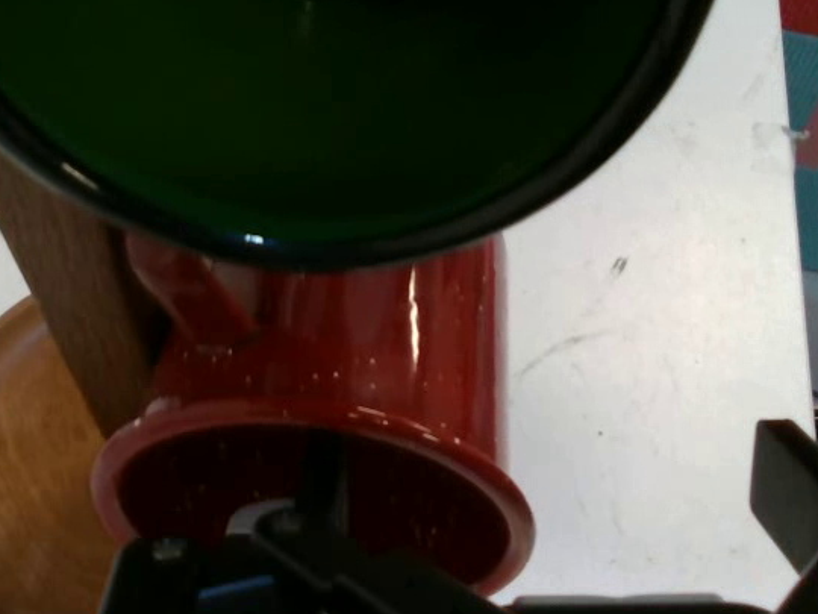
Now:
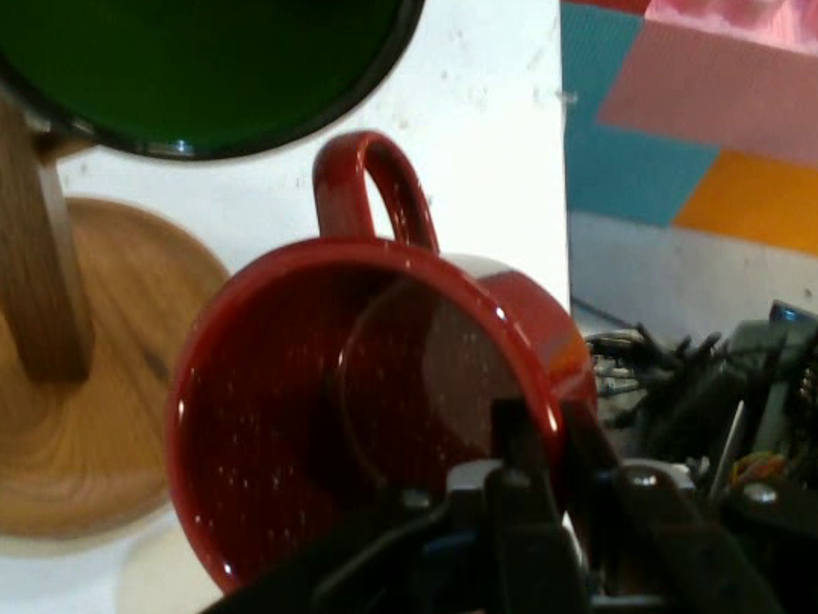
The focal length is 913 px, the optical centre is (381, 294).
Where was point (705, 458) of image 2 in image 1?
out of view
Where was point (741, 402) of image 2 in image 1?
out of view
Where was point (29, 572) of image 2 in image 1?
out of view
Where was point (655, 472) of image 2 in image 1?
on the gripper
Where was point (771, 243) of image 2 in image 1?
out of view
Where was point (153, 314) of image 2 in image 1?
hidden
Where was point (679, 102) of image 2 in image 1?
out of view
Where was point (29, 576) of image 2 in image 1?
out of view
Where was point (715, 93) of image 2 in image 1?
out of view
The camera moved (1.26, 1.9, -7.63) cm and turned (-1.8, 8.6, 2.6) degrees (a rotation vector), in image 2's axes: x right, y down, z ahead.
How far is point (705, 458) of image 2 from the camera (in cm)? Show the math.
Same point in image 1: out of view, so can't triangulate
Estimated depth ≈ 71.1 cm
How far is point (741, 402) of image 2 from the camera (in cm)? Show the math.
Same point in image 1: out of view, so can't triangulate
Estimated depth ≈ 72.2 cm
